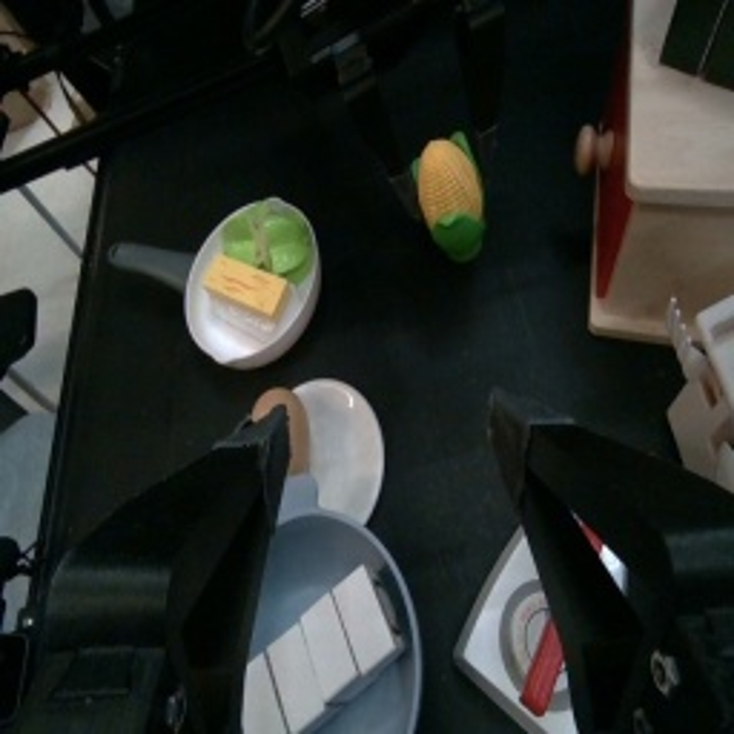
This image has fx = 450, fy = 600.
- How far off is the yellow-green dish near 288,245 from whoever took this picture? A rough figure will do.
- 36 centimetres
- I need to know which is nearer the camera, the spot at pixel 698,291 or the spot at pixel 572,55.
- the spot at pixel 698,291
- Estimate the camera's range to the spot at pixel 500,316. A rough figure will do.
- 33 centimetres
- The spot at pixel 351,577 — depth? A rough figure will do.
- 25 centimetres
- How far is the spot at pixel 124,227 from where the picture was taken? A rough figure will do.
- 46 centimetres
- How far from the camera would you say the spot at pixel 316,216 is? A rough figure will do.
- 41 centimetres
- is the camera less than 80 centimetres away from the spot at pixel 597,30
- yes
